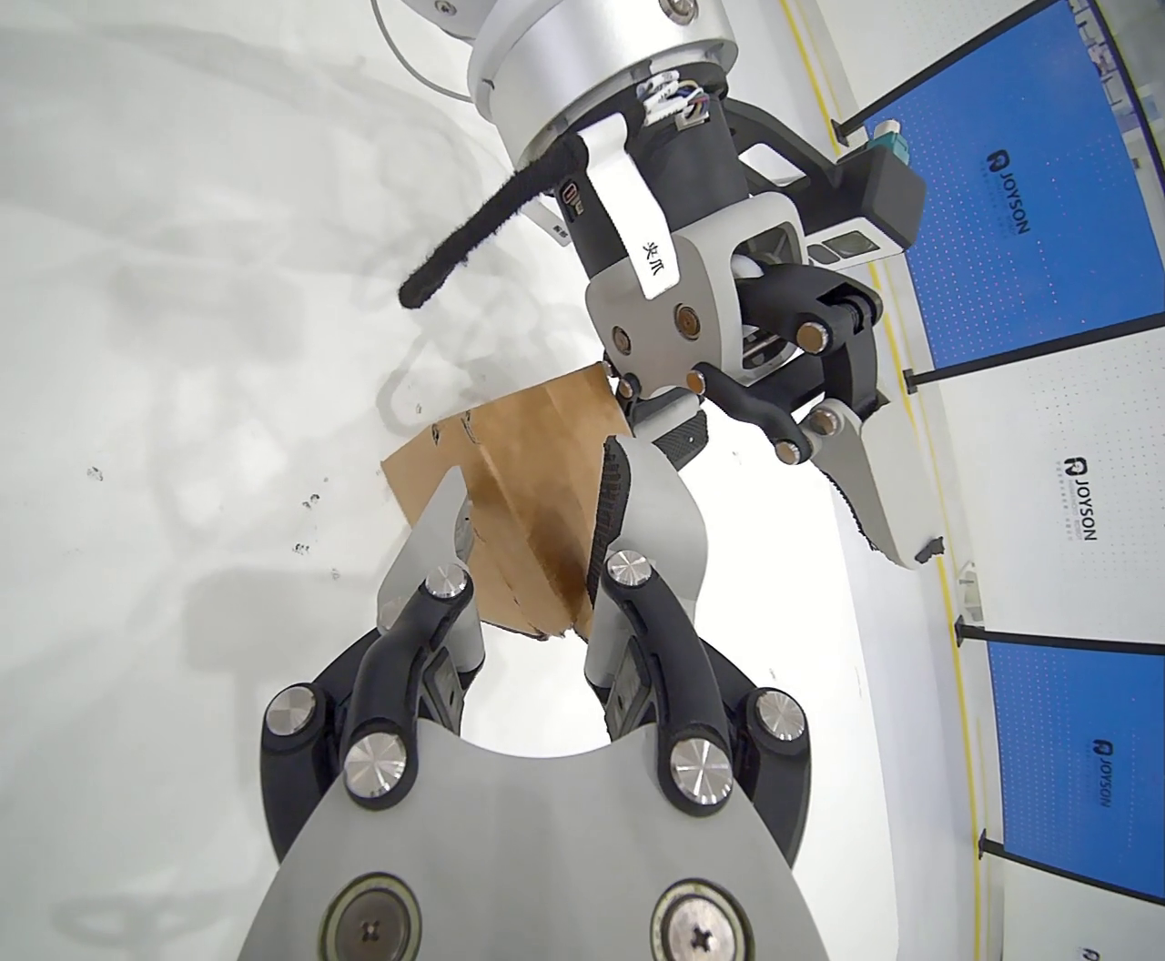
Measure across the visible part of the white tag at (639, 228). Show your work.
Real size ≈ 3.6 cm
Opposite edges: (595, 123), (665, 290)
Apparent size = √((665 - 595)² + (290 - 123)²) = 181 px
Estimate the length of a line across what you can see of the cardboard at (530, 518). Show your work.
Real size ≈ 7.7 cm
Opposite edges: (488, 403), (571, 626)
Apparent size = √((571 - 488)² + (626 - 403)²) = 238 px
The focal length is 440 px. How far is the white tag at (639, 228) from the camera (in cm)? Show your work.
Distance = focal length · real size / apparent size = 440 · 3.6 / 181 = 8.8 cm
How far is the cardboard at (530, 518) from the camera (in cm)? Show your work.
Distance = focal length · real size / apparent size = 440 · 7.7 / 238 = 14.2 cm
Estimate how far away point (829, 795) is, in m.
0.35
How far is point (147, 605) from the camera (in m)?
0.15
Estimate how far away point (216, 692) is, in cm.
16.2
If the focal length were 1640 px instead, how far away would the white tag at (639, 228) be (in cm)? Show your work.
Distance = focal length · real size / apparent size = 1640 · 3.6 / 181 = 32.6 cm
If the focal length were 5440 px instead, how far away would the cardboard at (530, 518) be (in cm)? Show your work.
Distance = focal length · real size / apparent size = 5440 · 7.7 / 238 = 176.0 cm
